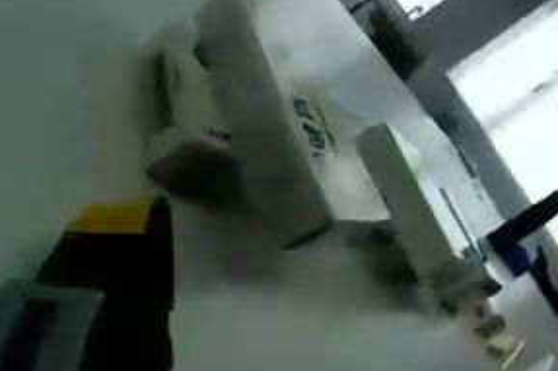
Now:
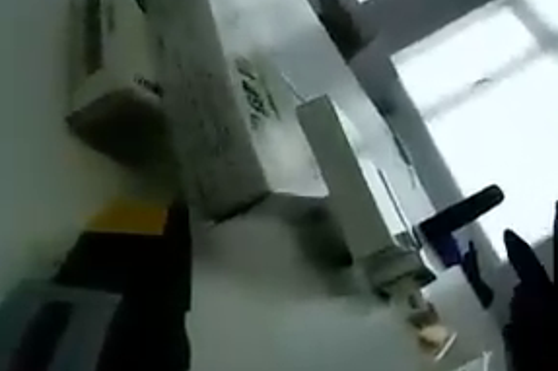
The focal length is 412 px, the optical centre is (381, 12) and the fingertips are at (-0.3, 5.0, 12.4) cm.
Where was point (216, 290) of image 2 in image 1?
[285, 310]
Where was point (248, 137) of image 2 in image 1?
[310, 171]
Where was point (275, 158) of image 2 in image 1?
[337, 187]
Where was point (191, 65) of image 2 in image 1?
[254, 113]
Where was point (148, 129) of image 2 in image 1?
[222, 175]
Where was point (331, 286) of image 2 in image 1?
[397, 302]
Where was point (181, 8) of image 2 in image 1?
[240, 64]
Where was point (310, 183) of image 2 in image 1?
[371, 208]
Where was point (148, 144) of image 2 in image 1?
[224, 188]
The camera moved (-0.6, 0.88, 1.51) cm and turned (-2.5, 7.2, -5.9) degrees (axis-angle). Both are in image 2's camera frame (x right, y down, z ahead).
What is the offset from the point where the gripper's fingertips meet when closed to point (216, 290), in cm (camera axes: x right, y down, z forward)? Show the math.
Same point in image 1: (285, 310)
Lens distortion: too large to triangulate
Depth ≈ 13.4 cm
Right of the camera ≈ -6.9 cm
Down from the camera ≈ 11.7 cm
From the fingertips = (right, down, depth) - fingertips = (-6.9, 11.7, 13.4) - (-0.3, 5.0, 12.4) = (-6.6, 6.7, 1.0) cm
Between the fingers? no
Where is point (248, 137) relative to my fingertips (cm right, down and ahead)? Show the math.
Same point in image 1: (310, 171)
Lens distortion: too large to triangulate
Depth ≈ 12.3 cm
Right of the camera ≈ -4.3 cm
Down from the camera ≈ 4.0 cm
From the fingertips = (right, down, depth) - fingertips = (-4.3, 4.0, 12.3) - (-0.3, 5.0, 12.4) = (-4.0, -1.0, -0.1) cm
Between the fingers? maybe
